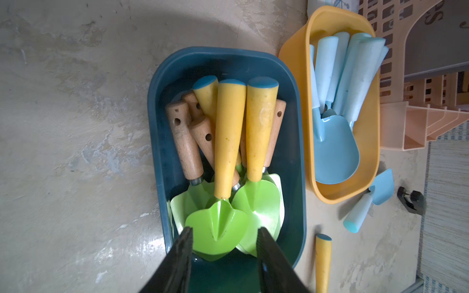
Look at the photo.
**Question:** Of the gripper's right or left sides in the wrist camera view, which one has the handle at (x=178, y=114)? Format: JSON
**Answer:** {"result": "left"}

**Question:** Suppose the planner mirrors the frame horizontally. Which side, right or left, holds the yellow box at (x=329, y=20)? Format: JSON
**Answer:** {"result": "left"}

